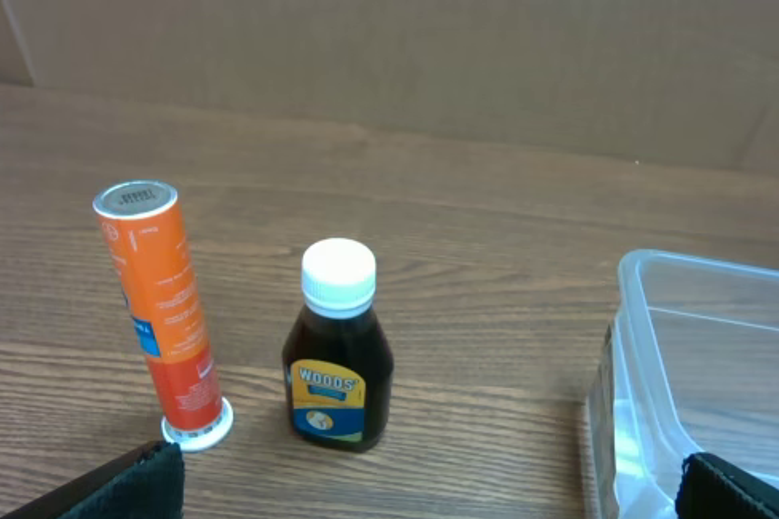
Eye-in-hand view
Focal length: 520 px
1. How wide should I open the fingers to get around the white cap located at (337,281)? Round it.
3 centimeters
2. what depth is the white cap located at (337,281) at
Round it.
20 centimeters
